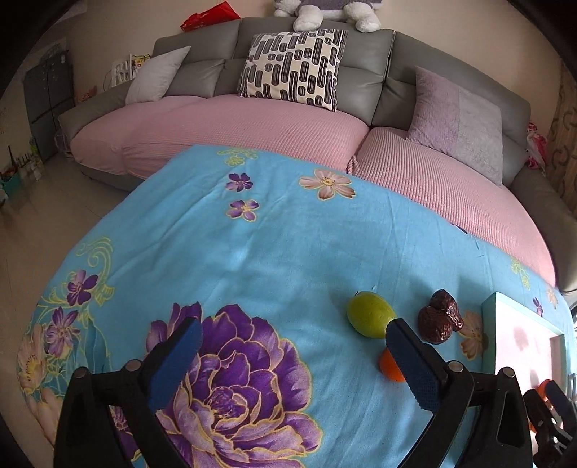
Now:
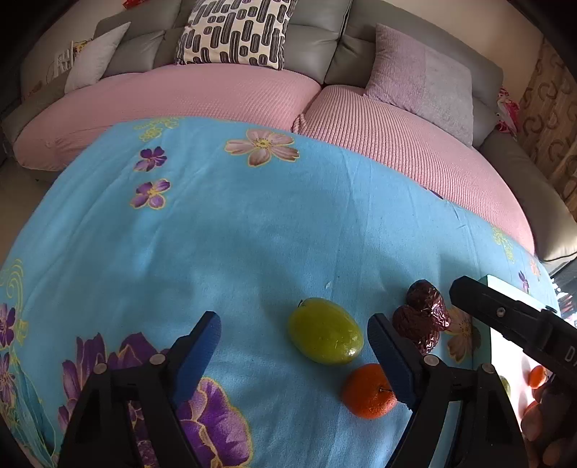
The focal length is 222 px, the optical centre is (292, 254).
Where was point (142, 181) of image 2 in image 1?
[235, 199]
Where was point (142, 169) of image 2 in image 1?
[232, 189]
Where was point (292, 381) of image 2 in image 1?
[345, 348]
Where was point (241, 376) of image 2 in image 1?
[310, 341]
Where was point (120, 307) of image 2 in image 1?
[219, 286]
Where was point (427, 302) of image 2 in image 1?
[444, 304]
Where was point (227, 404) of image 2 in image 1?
[297, 359]
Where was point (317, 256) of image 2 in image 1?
[367, 267]
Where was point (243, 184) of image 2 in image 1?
[315, 212]
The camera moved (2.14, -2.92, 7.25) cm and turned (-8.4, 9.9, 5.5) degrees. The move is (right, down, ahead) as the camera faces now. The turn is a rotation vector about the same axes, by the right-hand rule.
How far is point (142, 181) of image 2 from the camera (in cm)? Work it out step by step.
Same point in image 1: (235, 199)
Lens distortion: too large to triangulate
Estimated depth ≈ 18.3 cm
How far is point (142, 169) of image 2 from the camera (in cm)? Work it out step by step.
Same point in image 1: (232, 189)
Lens distortion: too large to triangulate
Estimated depth ≈ 19.1 cm
